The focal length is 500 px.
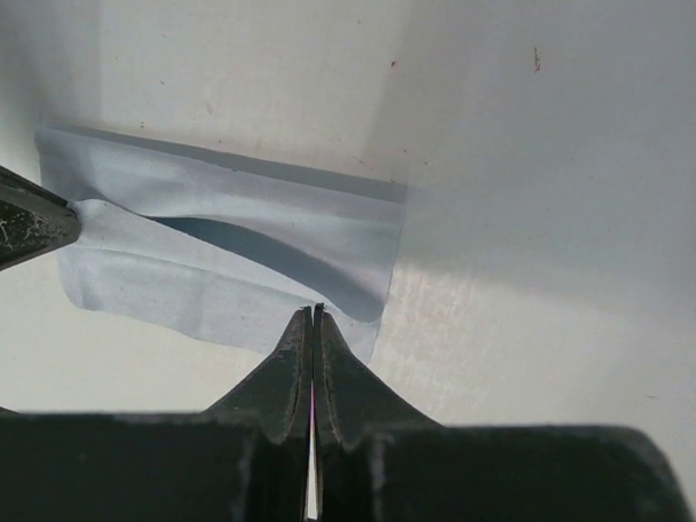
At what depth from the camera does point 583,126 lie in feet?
0.472

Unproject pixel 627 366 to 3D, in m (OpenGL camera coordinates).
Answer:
(0.094, -0.036, -0.170)

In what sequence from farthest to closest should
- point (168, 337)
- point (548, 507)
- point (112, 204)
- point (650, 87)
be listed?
point (168, 337), point (112, 204), point (650, 87), point (548, 507)

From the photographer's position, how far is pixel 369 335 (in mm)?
184

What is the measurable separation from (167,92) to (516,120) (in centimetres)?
11.1

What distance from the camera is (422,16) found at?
13.9cm

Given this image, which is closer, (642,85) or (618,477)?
(618,477)

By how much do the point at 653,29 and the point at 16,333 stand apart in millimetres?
265

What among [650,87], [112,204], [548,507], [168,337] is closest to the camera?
[548,507]

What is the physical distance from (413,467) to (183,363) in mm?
193

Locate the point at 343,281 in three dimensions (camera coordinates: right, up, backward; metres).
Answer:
(-0.002, -0.007, -0.176)

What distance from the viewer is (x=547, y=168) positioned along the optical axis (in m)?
0.150

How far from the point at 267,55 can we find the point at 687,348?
16.3 cm

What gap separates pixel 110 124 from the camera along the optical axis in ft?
0.554

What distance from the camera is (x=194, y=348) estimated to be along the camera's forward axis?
7.97 inches

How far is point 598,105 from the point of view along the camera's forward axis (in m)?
0.141

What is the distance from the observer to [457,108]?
0.148 metres

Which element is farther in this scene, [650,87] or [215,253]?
[215,253]

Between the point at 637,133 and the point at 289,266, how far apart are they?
11.4 cm

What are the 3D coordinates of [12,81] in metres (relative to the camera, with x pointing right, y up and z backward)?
(-0.121, 0.064, -0.169)

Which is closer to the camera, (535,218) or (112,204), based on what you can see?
(535,218)

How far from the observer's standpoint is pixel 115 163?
6.74 inches

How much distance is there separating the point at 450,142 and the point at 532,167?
1.00 inches
